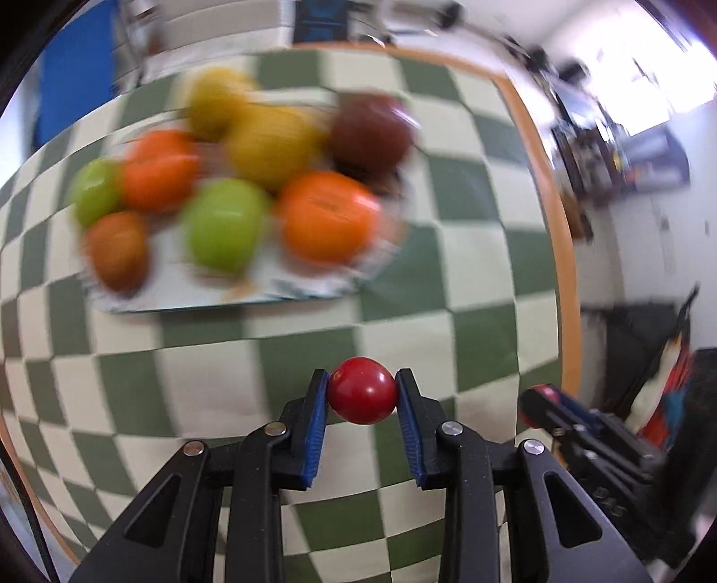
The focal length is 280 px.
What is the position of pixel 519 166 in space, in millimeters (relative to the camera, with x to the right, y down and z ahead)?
(194, -168, 263)

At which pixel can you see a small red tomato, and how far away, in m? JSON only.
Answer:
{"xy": [362, 391], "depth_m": 0.106}

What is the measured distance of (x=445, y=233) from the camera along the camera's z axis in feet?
0.767

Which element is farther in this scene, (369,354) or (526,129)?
(526,129)

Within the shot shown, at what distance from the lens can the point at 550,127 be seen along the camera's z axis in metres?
1.314

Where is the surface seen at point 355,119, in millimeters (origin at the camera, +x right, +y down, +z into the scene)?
(-3, -116, 145)

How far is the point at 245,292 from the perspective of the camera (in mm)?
172

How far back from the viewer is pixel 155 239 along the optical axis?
0.556 feet

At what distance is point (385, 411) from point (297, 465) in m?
0.054

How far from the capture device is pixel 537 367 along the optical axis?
259 mm

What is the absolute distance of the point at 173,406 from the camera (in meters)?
0.176

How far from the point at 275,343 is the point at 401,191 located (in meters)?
0.151

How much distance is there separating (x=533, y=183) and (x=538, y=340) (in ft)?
0.629

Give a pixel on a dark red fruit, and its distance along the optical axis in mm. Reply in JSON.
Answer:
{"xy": [372, 130], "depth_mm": 144}

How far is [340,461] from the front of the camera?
207mm

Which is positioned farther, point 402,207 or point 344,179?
point 402,207

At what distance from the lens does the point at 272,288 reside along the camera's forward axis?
0.178m

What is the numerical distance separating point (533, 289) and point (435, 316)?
131mm

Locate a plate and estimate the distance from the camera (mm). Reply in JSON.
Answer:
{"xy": [309, 283], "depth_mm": 184}
